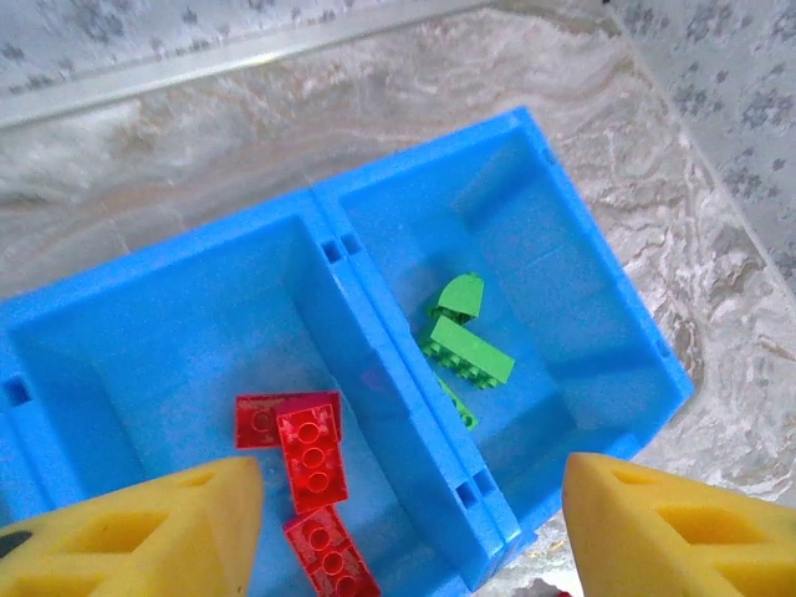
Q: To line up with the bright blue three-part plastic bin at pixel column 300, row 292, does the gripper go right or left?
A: left
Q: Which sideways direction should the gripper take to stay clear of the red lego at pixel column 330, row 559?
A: right
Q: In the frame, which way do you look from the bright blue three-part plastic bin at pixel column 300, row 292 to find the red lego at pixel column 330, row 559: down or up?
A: down
